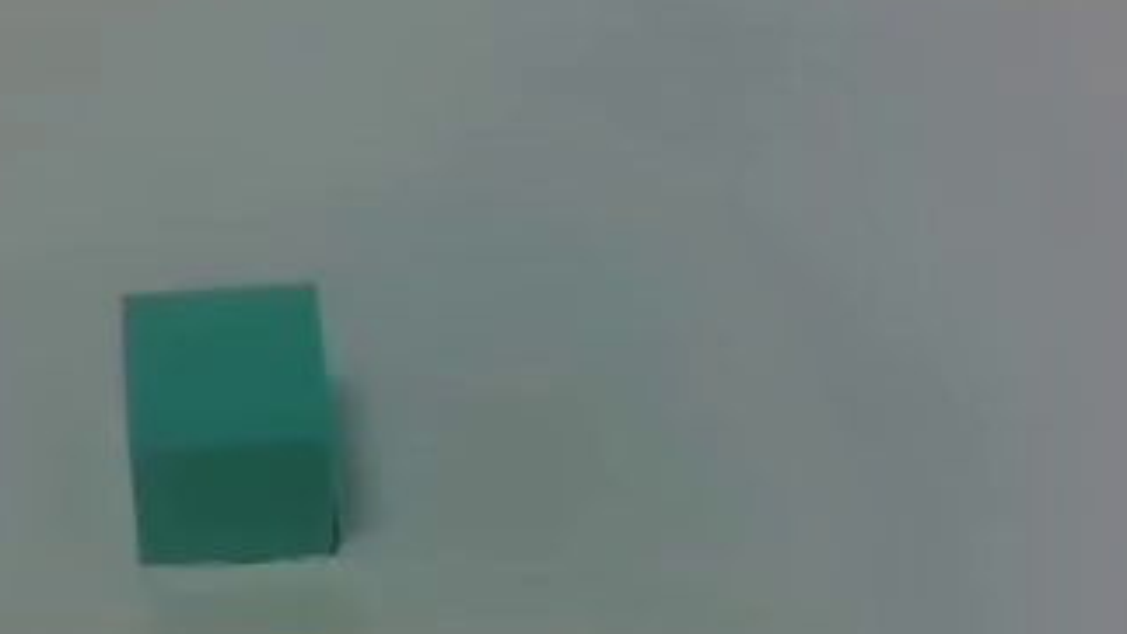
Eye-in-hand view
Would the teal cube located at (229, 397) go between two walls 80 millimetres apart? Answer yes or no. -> Yes.
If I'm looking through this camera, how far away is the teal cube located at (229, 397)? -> About 418 millimetres.
